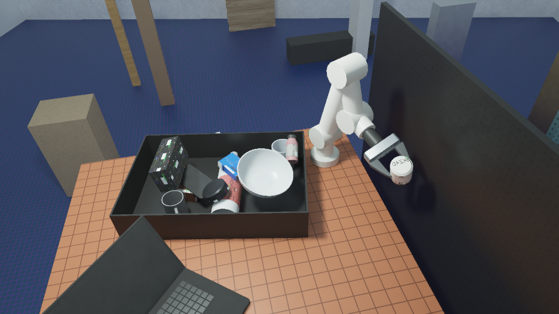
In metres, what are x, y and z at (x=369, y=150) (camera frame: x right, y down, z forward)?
(0.284, -0.021, 1.224)

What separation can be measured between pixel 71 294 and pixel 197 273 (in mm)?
334

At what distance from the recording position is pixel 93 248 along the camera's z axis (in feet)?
4.039

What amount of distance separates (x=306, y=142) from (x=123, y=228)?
761mm

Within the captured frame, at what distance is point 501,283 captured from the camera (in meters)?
0.967

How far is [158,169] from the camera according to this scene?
48.66 inches

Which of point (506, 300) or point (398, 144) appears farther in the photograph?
point (398, 144)

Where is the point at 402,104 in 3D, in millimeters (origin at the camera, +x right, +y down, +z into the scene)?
(424, -179, 1340)

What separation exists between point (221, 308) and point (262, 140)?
25.34 inches

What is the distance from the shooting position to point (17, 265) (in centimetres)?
214.8

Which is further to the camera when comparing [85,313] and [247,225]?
[247,225]

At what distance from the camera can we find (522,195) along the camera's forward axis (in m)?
0.848

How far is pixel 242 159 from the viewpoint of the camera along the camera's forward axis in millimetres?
1293

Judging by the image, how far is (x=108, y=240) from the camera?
4.117 ft

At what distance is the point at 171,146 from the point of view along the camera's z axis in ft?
4.345

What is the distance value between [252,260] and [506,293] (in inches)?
26.63

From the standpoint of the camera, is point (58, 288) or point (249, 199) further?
point (249, 199)
